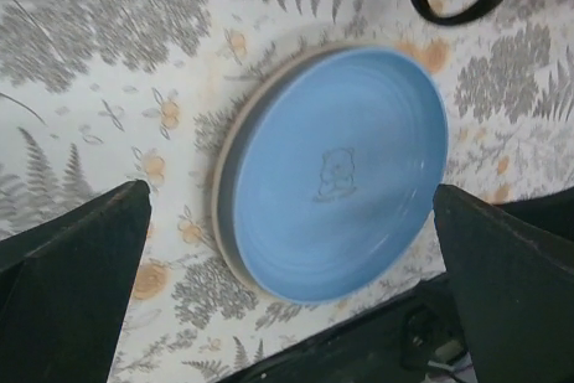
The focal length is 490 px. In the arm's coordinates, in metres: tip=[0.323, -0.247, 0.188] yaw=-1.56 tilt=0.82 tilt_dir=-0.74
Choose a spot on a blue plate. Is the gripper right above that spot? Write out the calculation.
Blue plate: at (342, 162)
Spot straight below the gripper: (120, 94)
Offset right in the picture: about 0.156 m
Offset up in the picture: about -0.072 m
Picture right, in the arm's axes = (cos(yaw), sin(yaw)) = (cos(-1.56), sin(-1.56)) = (0.011, -1.000)
Picture up, in the arm's axes = (-sin(yaw), cos(yaw)) = (1.000, 0.011)
Move = offset right * picture right + offset up * picture up = 0.156 * (0.011, -1.000) + (-0.072) * (1.000, 0.011) = (-0.070, -0.157) m
New position = tip + move = (0.323, -0.247) + (-0.070, -0.157) = (0.253, -0.404) m
Distance to move = sqrt((-0.070)^2 + (-0.157)^2) = 0.172 m
Lined up (within 0.02 m)? 0.172 >= 0.02, so no
